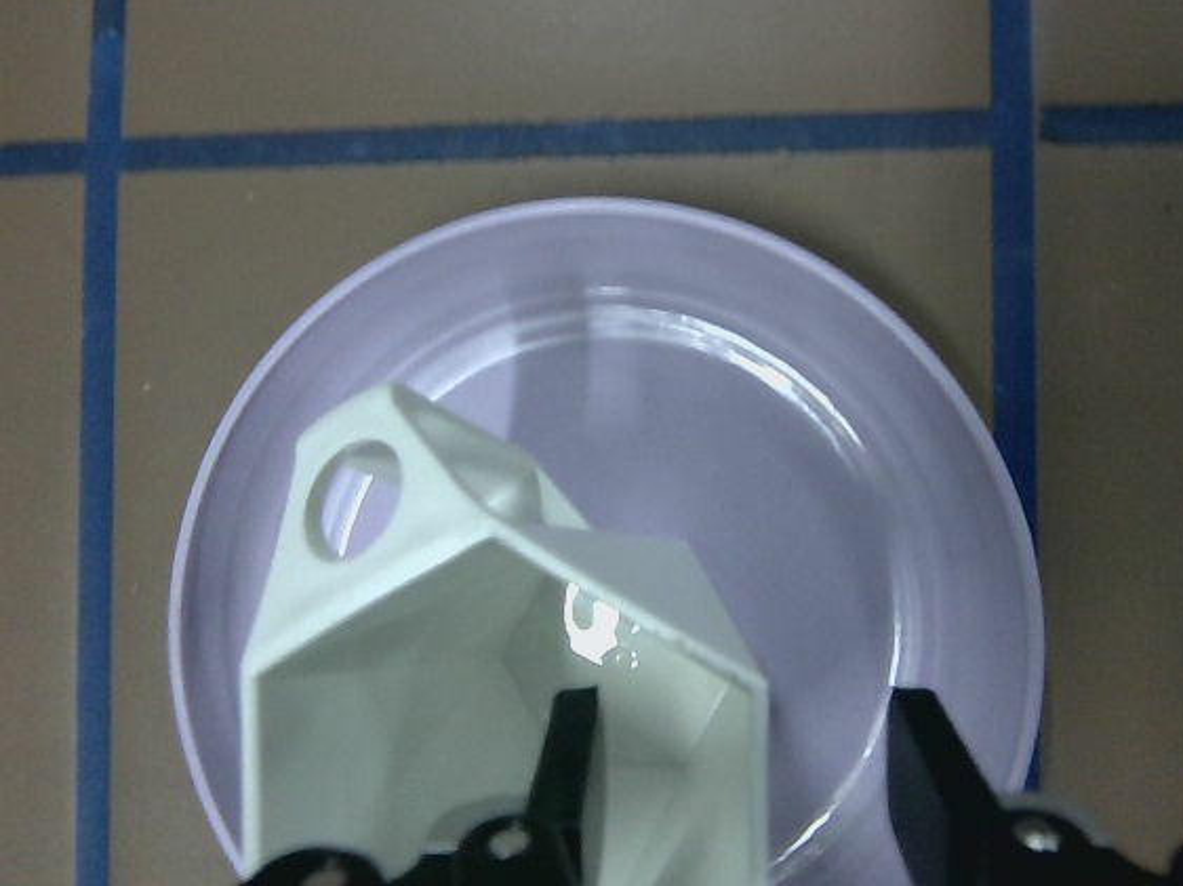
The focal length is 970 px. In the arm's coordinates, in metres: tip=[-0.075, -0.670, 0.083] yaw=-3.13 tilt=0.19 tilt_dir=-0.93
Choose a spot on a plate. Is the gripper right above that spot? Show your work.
Plate: pixel (718, 392)
Going straight down, the gripper lands at: (766, 636)
Offset right in the picture ≈ -0.011 m
Offset up in the picture ≈ 0.059 m
Picture right, in the arm's axes = (cos(yaw), sin(yaw)) = (cos(-3.13), sin(-3.13)) = (-1.000, -0.012)
Picture up, in the arm's axes = (-sin(yaw), cos(yaw)) = (0.012, -1.000)
Move = offset right × picture right + offset up × picture up = -0.011 × (-1.000, -0.012) + 0.059 × (0.012, -1.000) = (0.012, -0.059) m
Goal = tip + move = (-0.075, -0.670) + (0.012, -0.059) = (-0.063, -0.729) m
Distance to move = √(0.012² + (-0.059)²) = 0.060 m
Lined up (within 0.02 m)? 0.060 ≥ 0.02, so no
